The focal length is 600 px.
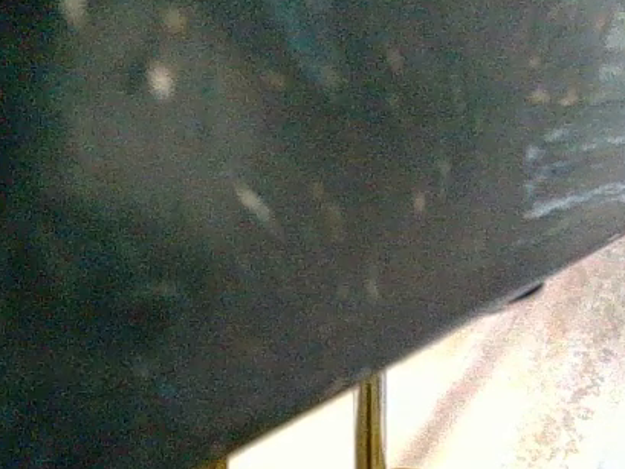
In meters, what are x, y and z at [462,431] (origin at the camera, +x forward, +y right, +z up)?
(0.262, 0.066, -0.087)

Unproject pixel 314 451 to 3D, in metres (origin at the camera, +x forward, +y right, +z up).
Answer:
(0.179, 0.000, -0.066)

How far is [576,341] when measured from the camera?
36.1cm

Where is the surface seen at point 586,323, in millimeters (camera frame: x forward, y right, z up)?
(366, 165, -54)

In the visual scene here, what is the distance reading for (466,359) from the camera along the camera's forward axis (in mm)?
248

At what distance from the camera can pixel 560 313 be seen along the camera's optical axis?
324 mm

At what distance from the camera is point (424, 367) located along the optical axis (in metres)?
0.221

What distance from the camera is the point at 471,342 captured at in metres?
0.248

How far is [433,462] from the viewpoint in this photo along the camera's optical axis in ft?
0.803

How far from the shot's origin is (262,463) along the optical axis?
161mm

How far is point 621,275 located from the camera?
0.401m

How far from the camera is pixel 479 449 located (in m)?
0.281
